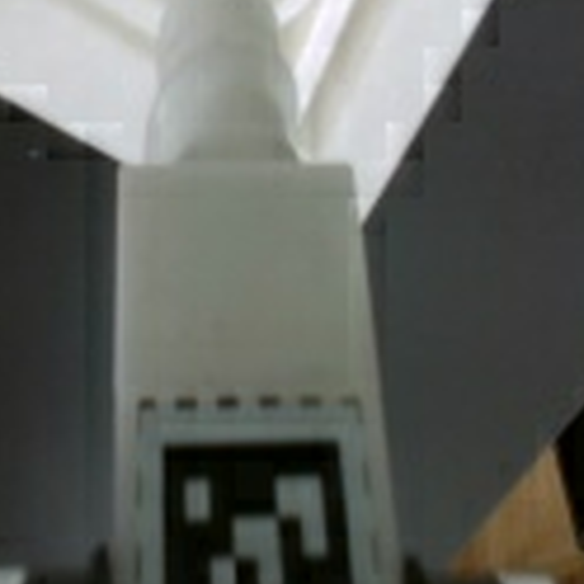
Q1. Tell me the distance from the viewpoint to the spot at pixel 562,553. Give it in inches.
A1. 73.1

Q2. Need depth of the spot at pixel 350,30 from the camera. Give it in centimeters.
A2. 18.7

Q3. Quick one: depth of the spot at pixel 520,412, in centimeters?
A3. 32.0

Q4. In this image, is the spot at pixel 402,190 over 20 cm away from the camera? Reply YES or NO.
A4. YES

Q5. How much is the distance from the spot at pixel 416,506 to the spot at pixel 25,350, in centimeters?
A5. 17.6

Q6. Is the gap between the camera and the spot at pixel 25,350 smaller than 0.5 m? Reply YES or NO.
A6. YES

